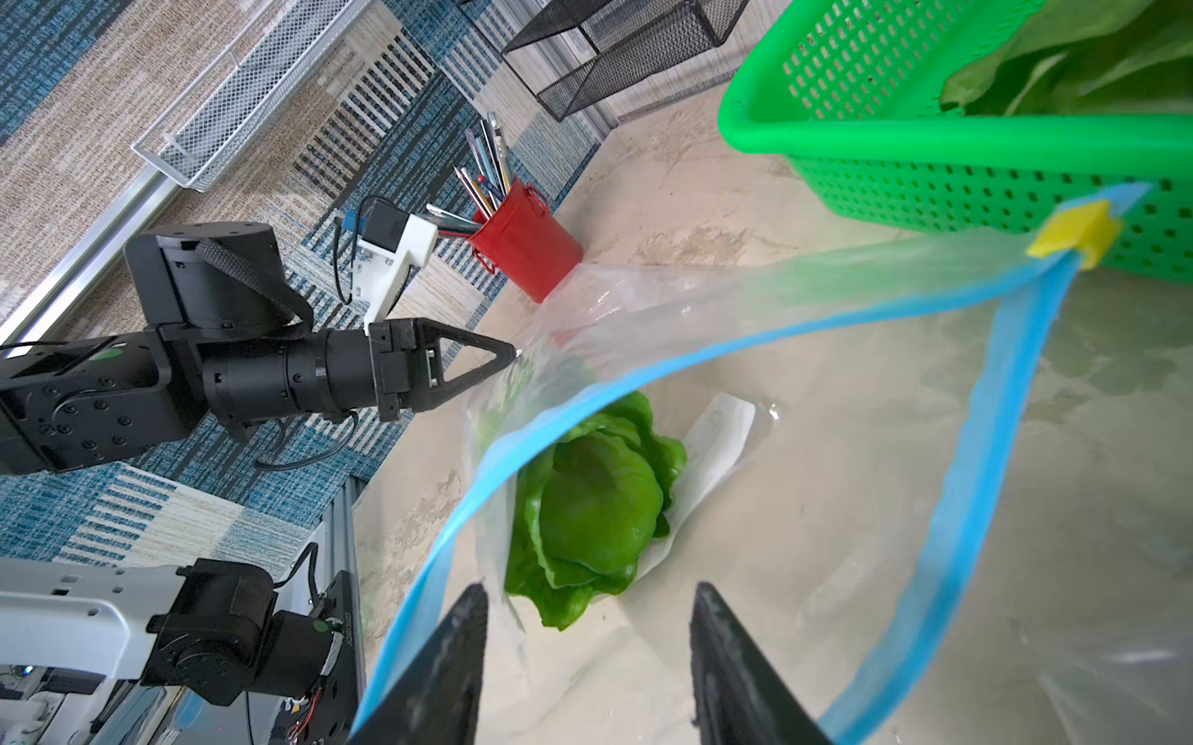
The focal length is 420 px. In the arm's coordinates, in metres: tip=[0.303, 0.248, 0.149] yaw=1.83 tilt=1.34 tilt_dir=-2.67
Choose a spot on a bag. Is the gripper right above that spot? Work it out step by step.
Bag: at (855, 500)
Going straight down, the gripper lands at: (812, 705)
Gap right in the picture ≈ 0.046 m
Gap up in the picture ≈ 0.067 m
Picture right, in the arm's axes = (cos(yaw), sin(yaw)) = (cos(1.83), sin(1.83)) = (-0.256, 0.967)
Picture up, in the arm's axes = (-sin(yaw), cos(yaw)) = (-0.967, -0.256)
Move = gap right × picture right + gap up × picture up = 0.046 × (-0.256, 0.967) + 0.067 × (-0.967, -0.256) = (-0.077, 0.027) m
Target = tip + move = (0.303, 0.248) + (-0.077, 0.027) = (0.226, 0.275) m
Length of the move = √((-0.077)² + 0.027²) = 0.082 m
Lined up (within 0.02 m)? 0.082 ≥ 0.02, so no
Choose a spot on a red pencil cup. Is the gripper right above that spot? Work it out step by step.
Red pencil cup: at (528, 246)
Going straight down, the gripper lands at: (812, 705)
Gap right in the picture ≈ -0.151 m
Gap up in the picture ≈ 0.407 m
Picture right, in the arm's axes = (cos(yaw), sin(yaw)) = (cos(1.83), sin(1.83)) = (-0.256, 0.967)
Picture up, in the arm's axes = (-sin(yaw), cos(yaw)) = (-0.967, -0.256)
Move = gap right × picture right + gap up × picture up = -0.151 × (-0.256, 0.967) + 0.407 × (-0.967, -0.256) = (-0.355, -0.250) m
Target = tip + move = (0.303, 0.248) + (-0.355, -0.250) = (-0.052, -0.002) m
Length of the move = √((-0.355)² + (-0.250)²) = 0.434 m
Lined up (within 0.02 m)? 0.434 ≥ 0.02, so no
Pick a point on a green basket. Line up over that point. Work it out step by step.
Green basket: at (834, 91)
Going straight down, the gripper lands at: (812, 705)
Gap right in the picture ≈ 0.143 m
Gap up in the picture ≈ 0.288 m
Picture right, in the arm's axes = (cos(yaw), sin(yaw)) = (cos(1.83), sin(1.83)) = (-0.256, 0.967)
Picture up, in the arm's axes = (-sin(yaw), cos(yaw)) = (-0.967, -0.256)
Move = gap right × picture right + gap up × picture up = 0.143 × (-0.256, 0.967) + 0.288 × (-0.967, -0.256) = (-0.315, 0.065) m
Target = tip + move = (0.303, 0.248) + (-0.315, 0.065) = (-0.012, 0.313) m
Length of the move = √((-0.315)² + 0.065²) = 0.322 m
Lined up to begin with (within 0.02 m)? 0.322 ≥ 0.02, so no
